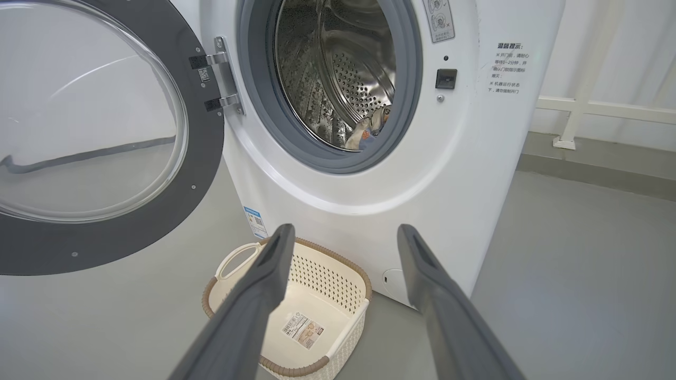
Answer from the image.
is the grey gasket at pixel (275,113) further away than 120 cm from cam no
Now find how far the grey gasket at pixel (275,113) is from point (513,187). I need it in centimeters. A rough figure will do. 75 cm
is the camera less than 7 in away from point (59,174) no
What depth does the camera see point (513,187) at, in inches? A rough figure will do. 32 in
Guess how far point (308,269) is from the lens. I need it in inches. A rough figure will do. 22 in
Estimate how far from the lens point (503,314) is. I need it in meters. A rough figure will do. 0.49 m
